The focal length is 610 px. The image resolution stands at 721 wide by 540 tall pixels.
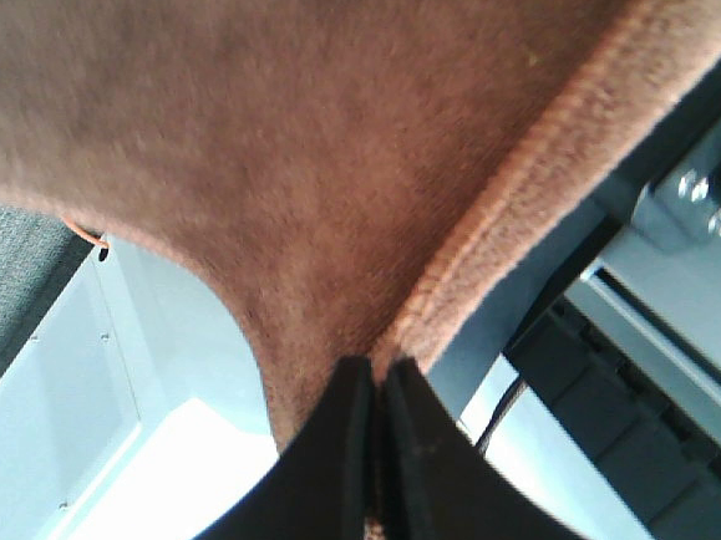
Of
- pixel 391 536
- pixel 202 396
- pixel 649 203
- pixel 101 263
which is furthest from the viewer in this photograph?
pixel 101 263

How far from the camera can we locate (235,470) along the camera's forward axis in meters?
0.781

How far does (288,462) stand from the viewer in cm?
8.2

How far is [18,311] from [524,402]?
0.965 m

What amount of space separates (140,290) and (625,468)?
708 mm

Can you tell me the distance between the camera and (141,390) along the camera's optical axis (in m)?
0.733

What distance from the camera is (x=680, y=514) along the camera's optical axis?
26.4cm

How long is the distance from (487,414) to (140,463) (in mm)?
462

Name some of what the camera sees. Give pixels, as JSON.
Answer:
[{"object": "towel", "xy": [289, 132]}]

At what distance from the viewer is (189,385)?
739 mm

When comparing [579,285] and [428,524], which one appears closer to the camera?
[428,524]

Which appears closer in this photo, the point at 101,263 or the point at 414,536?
the point at 414,536

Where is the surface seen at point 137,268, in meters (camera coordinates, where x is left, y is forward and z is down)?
(0.317, 0.886, -0.003)

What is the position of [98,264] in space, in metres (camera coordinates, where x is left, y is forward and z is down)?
(0.383, 0.916, -0.009)

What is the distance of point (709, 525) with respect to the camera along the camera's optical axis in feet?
0.839

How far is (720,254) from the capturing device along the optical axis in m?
0.282

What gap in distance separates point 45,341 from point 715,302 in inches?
37.00

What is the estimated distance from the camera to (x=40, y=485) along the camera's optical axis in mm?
799
